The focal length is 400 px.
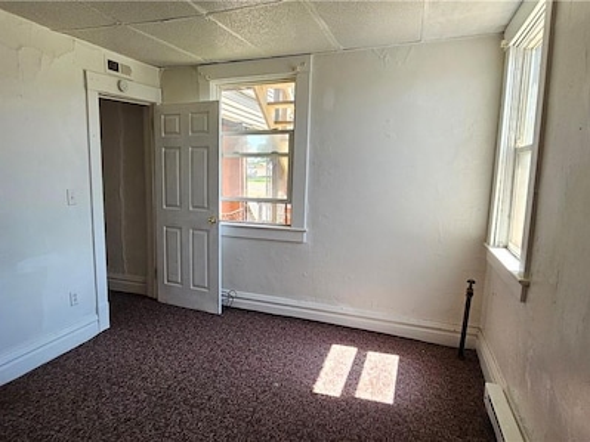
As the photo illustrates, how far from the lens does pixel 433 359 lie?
3050 millimetres

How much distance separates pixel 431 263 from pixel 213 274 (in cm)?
182

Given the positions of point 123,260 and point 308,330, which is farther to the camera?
point 123,260

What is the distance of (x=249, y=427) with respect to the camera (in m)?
2.12

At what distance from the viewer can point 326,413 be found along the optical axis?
7.56 ft

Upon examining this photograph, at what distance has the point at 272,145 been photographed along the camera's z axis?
3586 mm

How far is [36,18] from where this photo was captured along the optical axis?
2308 millimetres

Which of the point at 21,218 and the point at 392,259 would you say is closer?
the point at 21,218

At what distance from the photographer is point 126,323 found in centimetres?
337

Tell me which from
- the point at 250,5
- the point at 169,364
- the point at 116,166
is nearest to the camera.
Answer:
the point at 250,5

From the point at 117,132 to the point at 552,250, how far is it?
3759mm

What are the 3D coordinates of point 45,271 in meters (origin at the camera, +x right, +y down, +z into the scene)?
(-1.76, 0.35, 2.62)

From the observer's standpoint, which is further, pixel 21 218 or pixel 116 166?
pixel 116 166

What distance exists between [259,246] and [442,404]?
74.5 inches

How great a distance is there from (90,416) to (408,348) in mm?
2267

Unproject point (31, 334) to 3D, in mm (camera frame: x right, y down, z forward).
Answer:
(-1799, 780, 2531)

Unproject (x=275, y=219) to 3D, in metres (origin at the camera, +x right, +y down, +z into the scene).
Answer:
(-0.20, -0.01, 3.73)

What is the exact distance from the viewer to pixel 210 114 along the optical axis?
11.3 feet

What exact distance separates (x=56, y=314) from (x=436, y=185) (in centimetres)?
298

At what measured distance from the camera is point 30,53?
237 cm

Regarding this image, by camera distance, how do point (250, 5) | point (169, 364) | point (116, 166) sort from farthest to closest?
1. point (116, 166)
2. point (169, 364)
3. point (250, 5)

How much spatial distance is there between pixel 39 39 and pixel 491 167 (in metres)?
3.21

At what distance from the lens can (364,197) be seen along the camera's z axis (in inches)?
133
